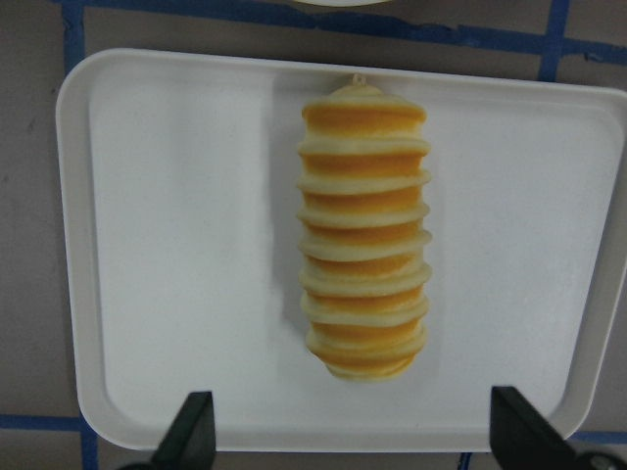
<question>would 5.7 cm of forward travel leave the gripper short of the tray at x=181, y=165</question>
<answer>Yes.</answer>
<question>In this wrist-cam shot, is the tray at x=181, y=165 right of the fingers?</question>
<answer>No.</answer>
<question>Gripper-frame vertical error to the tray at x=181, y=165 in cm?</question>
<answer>8.5 up</answer>
